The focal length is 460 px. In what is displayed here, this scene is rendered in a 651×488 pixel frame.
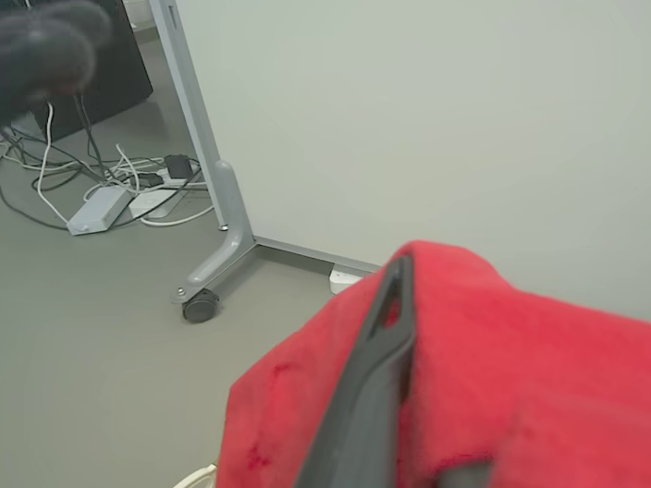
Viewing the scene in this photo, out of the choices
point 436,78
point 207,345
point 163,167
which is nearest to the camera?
point 436,78

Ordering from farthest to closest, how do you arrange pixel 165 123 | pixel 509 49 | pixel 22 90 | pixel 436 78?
1. pixel 165 123
2. pixel 436 78
3. pixel 509 49
4. pixel 22 90

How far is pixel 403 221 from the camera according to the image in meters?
0.74

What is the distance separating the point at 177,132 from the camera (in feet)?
5.72

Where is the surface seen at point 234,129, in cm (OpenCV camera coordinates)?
(-15.4, -19.8, 83.1)

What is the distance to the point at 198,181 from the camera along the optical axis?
4.437ft

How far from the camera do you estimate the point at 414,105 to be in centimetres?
61.0

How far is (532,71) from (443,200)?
229mm

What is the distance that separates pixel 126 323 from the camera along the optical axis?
3.076ft

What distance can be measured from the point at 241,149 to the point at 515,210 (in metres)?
0.49

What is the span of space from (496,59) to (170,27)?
1.714 ft

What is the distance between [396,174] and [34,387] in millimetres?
693

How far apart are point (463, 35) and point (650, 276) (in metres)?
0.41

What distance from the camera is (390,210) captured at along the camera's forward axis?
2.427 feet

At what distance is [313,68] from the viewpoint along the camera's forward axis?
2.197 feet

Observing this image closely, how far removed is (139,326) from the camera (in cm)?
92.2

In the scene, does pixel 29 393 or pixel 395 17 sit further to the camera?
pixel 29 393

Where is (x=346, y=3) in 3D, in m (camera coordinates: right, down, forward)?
(0.026, -0.310, 0.586)

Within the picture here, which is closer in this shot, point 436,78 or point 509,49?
point 509,49

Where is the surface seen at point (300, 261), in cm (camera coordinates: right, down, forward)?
(-5.3, 3.7, 101.7)

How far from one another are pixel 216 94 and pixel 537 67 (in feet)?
1.73

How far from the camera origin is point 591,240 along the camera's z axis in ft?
1.88

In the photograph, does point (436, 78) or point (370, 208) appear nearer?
point (436, 78)
